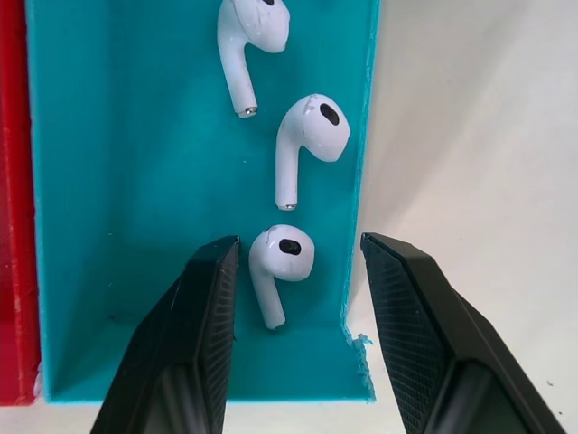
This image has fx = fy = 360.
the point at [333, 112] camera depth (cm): 9.9
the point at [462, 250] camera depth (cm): 13.1
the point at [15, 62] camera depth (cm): 7.7
